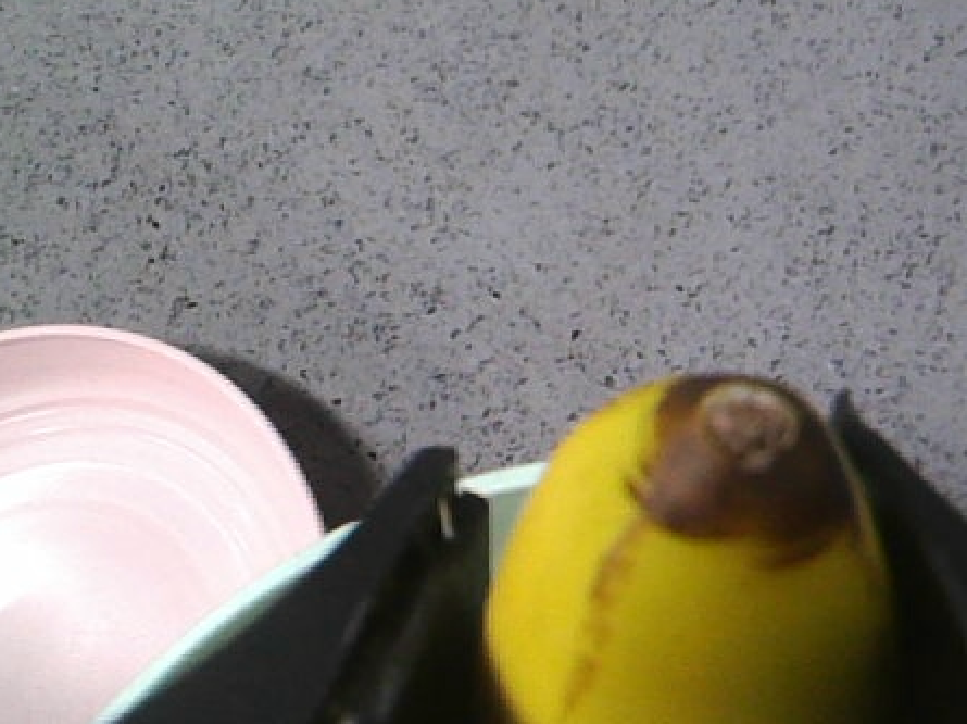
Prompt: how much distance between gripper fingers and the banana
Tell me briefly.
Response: Looks like 0.040m.

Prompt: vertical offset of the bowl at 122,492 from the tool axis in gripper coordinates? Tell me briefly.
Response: Move 0.090m down.

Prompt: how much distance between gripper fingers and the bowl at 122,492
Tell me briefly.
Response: Looks like 0.213m.

